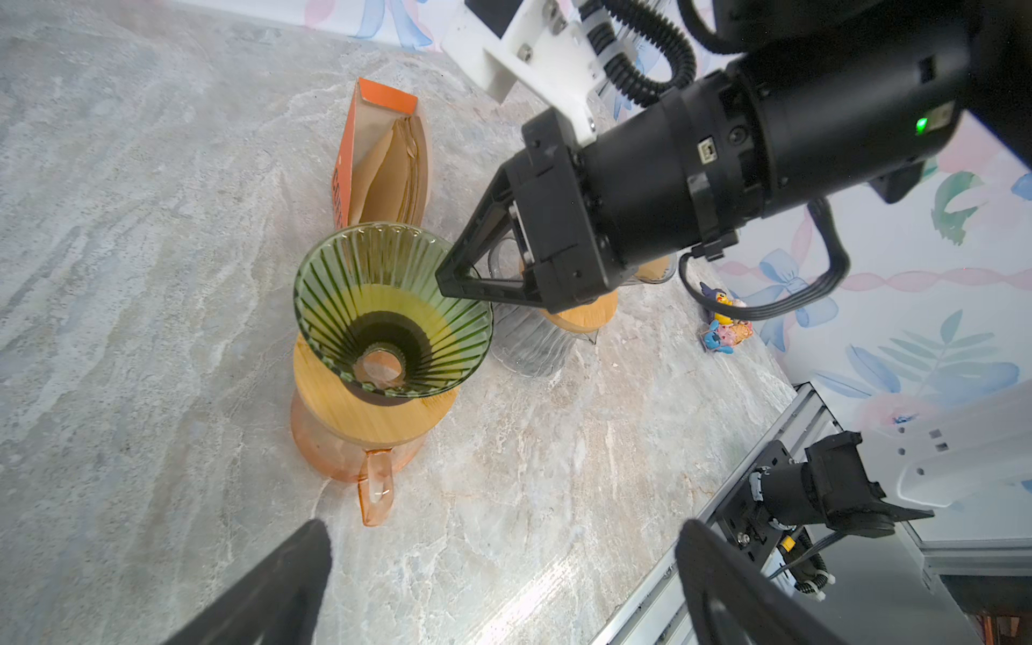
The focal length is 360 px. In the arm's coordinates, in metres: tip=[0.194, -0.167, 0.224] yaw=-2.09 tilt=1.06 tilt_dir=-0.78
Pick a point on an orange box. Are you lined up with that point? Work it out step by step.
Orange box: at (381, 171)
Going straight down, the gripper lands at: (375, 555)
Offset right in the image ≈ -0.055 m
Offset up in the image ≈ 0.284 m
Image right, in the arm's axes = (cos(yaw), sin(yaw)) = (cos(-2.09), sin(-2.09)) = (-0.496, -0.868)
Image up, in the arm's axes = (-sin(yaw), cos(yaw)) = (0.868, -0.496)
Move = offset right * image right + offset up * image up = -0.055 * (-0.496, -0.868) + 0.284 * (0.868, -0.496) = (0.274, -0.093) m
Target = tip + move = (0.194, -0.167) + (0.274, -0.093) = (0.468, -0.260) m
Distance to move = sqrt(0.274^2 + (-0.093)^2) = 0.289 m
Lined up (within 0.02 m)? 0.289 >= 0.02, so no
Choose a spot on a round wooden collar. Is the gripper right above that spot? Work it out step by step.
Round wooden collar: at (374, 426)
Going straight down, the gripper lands at: (375, 555)
Offset right in the image ≈ -0.026 m
Offset up in the image ≈ 0.057 m
Image right, in the arm's axes = (cos(yaw), sin(yaw)) = (cos(-2.09), sin(-2.09)) = (-0.496, -0.868)
Image up, in the arm's axes = (-sin(yaw), cos(yaw)) = (0.868, -0.496)
Move = offset right * image right + offset up * image up = -0.026 * (-0.496, -0.868) + 0.057 * (0.868, -0.496) = (0.062, -0.006) m
Target = tip + move = (0.194, -0.167) + (0.062, -0.006) = (0.256, -0.173) m
Distance to move = sqrt(0.062^2 + (-0.006)^2) = 0.062 m
Lined up (within 0.02 m)? 0.062 >= 0.02, so no
